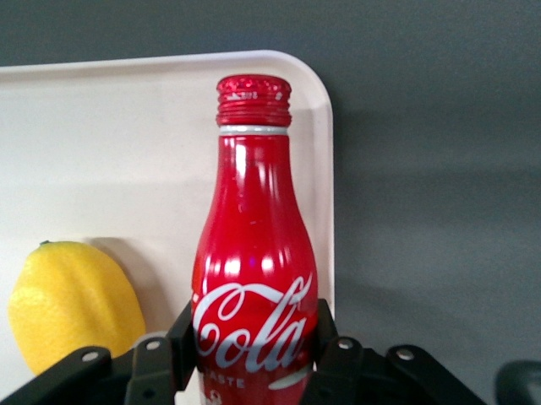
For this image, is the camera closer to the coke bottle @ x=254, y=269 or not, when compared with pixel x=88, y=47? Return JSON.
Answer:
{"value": true}
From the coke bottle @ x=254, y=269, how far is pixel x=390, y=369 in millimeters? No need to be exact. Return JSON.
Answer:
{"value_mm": 53}
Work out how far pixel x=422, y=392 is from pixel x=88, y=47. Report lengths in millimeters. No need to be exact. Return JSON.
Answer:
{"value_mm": 224}
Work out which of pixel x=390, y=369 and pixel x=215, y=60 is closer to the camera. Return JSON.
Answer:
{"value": "pixel x=390, y=369"}
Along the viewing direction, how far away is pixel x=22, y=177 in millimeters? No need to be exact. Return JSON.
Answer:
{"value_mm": 195}
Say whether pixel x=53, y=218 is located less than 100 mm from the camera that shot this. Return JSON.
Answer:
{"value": false}
